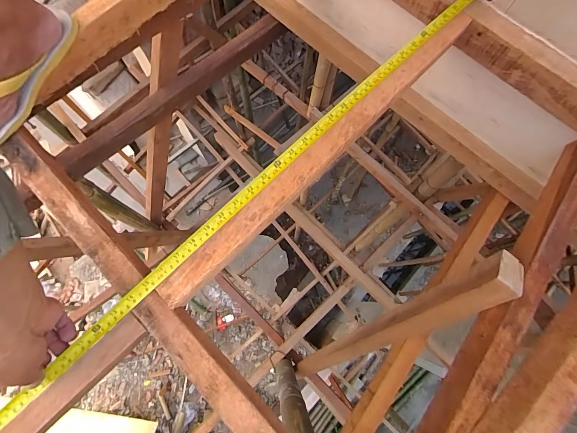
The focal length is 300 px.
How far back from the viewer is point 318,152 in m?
0.423

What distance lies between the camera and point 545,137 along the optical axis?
536mm

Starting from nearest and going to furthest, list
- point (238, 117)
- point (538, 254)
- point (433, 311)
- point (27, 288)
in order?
1. point (27, 288)
2. point (538, 254)
3. point (433, 311)
4. point (238, 117)

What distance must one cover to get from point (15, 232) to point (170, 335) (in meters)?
0.206

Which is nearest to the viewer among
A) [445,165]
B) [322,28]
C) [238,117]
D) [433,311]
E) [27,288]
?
[27,288]

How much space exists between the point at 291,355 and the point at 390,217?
1.206m

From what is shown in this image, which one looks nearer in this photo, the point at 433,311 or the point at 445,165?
the point at 433,311

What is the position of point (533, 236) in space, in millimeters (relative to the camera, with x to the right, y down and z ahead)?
(371, 31, 457)

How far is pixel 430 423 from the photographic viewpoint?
1.392 ft

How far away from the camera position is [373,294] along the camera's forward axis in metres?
1.355

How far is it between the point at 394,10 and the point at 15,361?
0.763 m

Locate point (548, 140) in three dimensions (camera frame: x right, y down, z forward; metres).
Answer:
(0.460, -0.135, 0.536)

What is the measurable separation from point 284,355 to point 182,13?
1.259m

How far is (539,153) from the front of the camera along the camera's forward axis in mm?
572

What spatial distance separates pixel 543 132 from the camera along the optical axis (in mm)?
533

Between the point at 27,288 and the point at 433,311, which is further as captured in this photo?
the point at 433,311

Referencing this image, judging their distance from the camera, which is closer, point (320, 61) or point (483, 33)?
point (483, 33)

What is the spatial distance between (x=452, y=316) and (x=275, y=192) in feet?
1.186

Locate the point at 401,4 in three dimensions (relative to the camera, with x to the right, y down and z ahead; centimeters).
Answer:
(19.9, -37.2, 53.3)

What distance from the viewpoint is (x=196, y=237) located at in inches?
15.14

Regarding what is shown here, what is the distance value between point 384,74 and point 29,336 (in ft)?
1.680

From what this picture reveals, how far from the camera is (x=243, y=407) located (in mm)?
348

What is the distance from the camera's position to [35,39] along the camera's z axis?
1.380 ft
